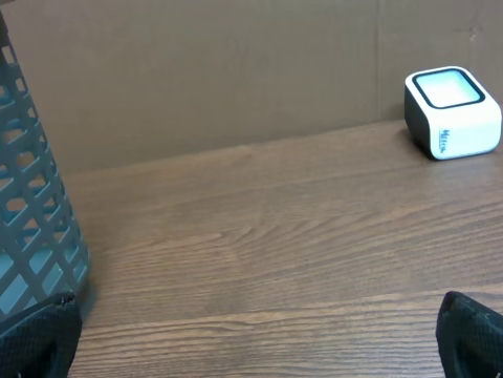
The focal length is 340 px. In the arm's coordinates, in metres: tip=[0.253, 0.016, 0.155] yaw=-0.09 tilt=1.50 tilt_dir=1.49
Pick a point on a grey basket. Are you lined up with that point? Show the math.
Grey basket: pixel (3, 252)
Going straight down, the gripper lands: below the image
Error right in the image ~ -0.161 m
Error up in the image ~ 0.095 m
Image right, in the arm's axes = (cos(yaw), sin(yaw)) = (cos(-0.09), sin(-0.09)) = (0.996, -0.090)
Image up, in the arm's axes = (-sin(yaw), cos(yaw)) = (0.090, 0.996)
Move = error right * image right + error up * image up = -0.161 * (0.996, -0.090) + 0.095 * (0.090, 0.996) = (-0.152, 0.109) m
Target = tip + move = (0.253, 0.016) + (-0.152, 0.109) = (0.101, 0.125) m
Length of the move = sqrt((-0.152)**2 + 0.109**2) = 0.187 m
Lined up (within 0.02 m)? 0.187 >= 0.02, so no
